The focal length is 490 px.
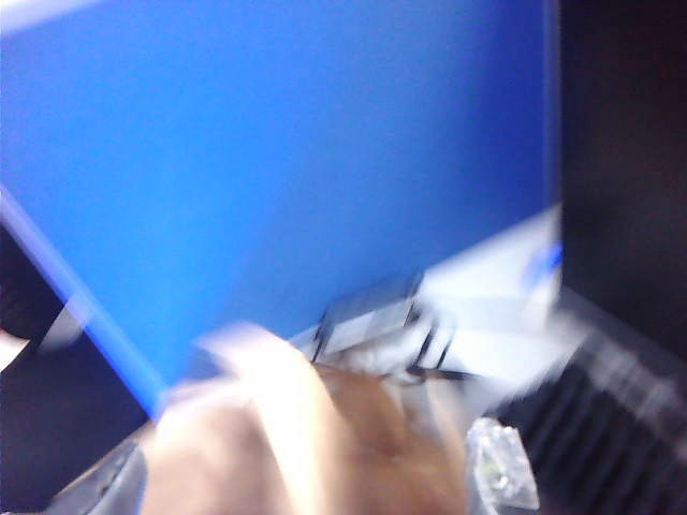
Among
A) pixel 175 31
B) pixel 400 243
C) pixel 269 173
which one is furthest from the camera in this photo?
pixel 400 243

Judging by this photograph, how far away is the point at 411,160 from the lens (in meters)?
0.58

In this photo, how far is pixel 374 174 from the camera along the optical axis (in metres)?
0.57

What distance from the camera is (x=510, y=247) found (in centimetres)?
70.4

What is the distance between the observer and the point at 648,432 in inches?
16.36

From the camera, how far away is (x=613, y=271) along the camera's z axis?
0.33 m

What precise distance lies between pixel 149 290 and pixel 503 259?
1.521ft

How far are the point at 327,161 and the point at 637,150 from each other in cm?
32.3

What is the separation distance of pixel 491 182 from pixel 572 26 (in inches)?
15.15

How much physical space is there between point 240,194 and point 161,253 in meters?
0.10

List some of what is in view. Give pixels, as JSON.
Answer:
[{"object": "bag", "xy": [322, 429]}]

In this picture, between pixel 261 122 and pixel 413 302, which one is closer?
pixel 261 122

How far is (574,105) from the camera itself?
11.54 inches

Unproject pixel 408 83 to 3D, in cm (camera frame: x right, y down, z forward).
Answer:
(6.3, -18.6, 52.7)

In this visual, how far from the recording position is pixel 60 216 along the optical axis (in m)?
0.46

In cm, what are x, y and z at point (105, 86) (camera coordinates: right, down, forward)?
(-20.7, -14.4, 41.7)

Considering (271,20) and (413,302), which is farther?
(413,302)

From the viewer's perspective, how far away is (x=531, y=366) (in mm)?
544
